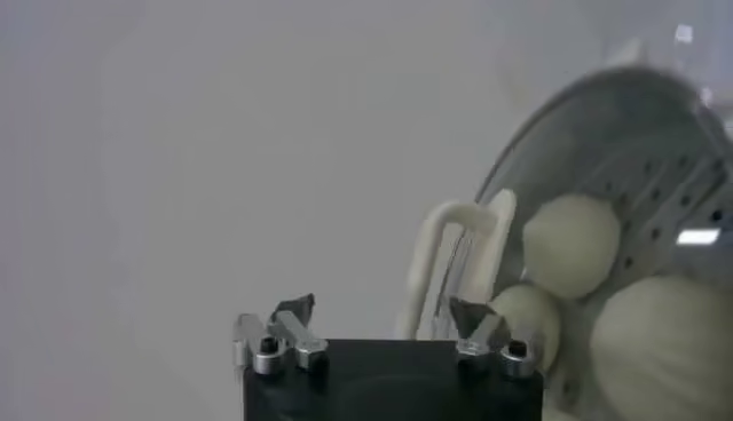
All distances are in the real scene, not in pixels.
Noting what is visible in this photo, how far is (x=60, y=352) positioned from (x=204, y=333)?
0.596 ft

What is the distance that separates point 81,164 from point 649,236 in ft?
2.157

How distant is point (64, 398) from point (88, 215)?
0.236 metres

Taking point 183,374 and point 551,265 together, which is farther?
point 183,374

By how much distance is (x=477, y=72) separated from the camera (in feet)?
1.885

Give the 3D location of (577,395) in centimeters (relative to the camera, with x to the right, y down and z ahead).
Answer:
(15.1, 12.7, 26.7)

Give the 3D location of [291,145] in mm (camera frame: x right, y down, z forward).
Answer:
(-110, -103, 552)

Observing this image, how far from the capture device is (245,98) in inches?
21.85

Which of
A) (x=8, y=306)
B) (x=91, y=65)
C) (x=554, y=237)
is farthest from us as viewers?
(x=91, y=65)

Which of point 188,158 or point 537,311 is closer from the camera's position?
point 537,311

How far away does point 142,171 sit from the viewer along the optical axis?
1.748 feet

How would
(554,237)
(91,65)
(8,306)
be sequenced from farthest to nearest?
(91,65), (8,306), (554,237)

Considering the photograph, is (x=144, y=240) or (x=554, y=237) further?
(x=144, y=240)

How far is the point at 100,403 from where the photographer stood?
0.478 m

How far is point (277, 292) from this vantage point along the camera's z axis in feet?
1.707

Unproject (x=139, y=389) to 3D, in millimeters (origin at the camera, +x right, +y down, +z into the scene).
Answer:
(-294, 223, 484)

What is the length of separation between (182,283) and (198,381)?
13.1 cm

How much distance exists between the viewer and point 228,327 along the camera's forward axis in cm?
50.7

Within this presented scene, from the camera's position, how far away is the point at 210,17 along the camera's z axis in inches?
22.31

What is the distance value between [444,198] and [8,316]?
1.982 feet

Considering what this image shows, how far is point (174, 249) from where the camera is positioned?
20.41 inches

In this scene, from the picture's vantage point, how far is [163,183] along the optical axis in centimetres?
53.3

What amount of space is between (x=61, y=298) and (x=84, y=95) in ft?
0.936
